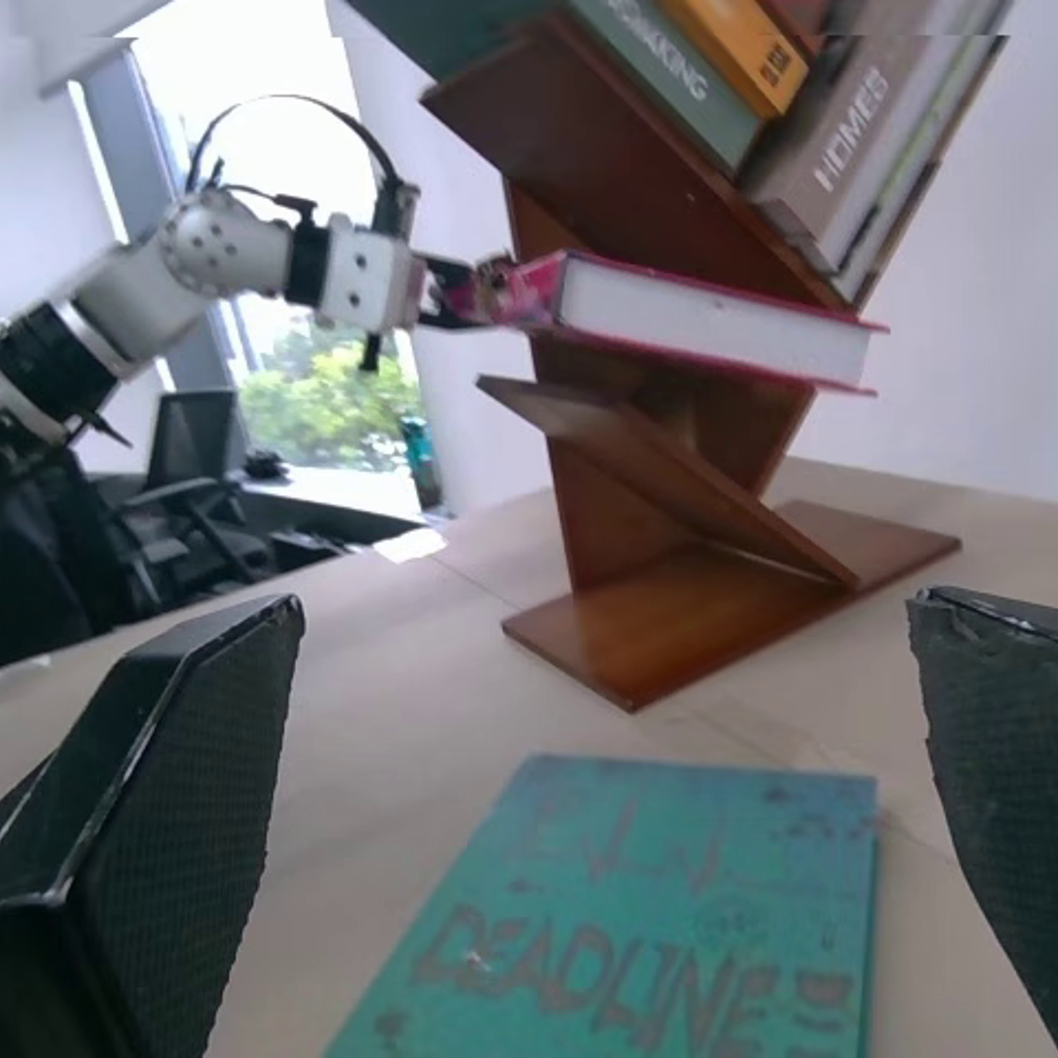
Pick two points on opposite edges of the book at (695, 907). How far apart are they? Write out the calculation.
Real size ≈ 16.9 cm
Opposite edges: (424, 907), (871, 907)
Apparent size = 871 - 424 = 447 px
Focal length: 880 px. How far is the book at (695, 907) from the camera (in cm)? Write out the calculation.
Depth = focal length × real size / apparent size = 880 × 16.9 / 447 = 33.3 cm
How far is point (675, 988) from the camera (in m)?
0.29
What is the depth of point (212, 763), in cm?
7.5
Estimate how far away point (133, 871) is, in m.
0.06
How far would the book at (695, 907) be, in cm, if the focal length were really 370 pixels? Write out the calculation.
Depth = focal length × real size / apparent size = 370 × 16.9 / 447 = 14.0 cm
